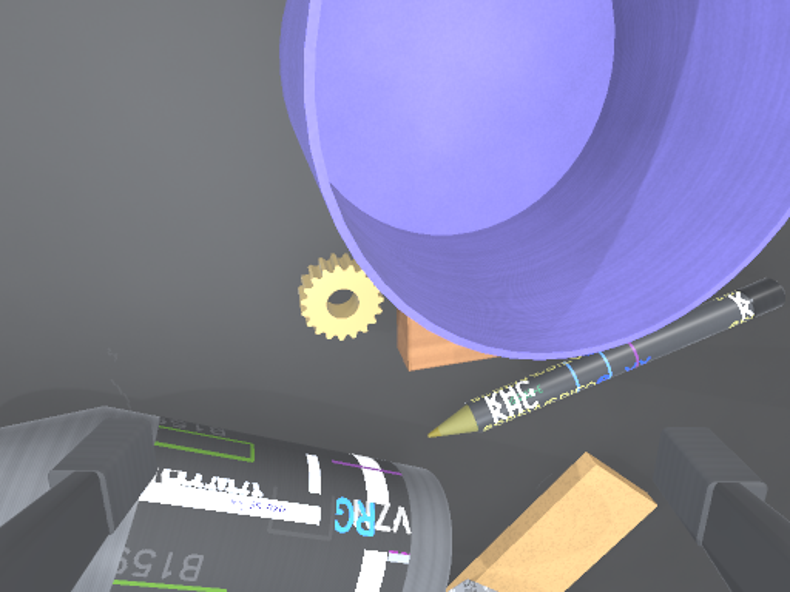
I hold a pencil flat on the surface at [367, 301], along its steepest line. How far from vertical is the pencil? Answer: ~89°
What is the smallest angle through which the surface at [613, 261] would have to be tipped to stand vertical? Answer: ~0°
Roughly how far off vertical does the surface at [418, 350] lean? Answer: ~88°
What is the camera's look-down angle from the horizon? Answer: ~61°
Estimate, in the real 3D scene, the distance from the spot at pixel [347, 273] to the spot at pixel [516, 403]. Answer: ~0.083 meters
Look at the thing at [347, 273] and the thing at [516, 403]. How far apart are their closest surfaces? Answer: ~0.054 meters
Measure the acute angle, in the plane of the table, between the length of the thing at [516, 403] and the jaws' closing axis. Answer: ~17°
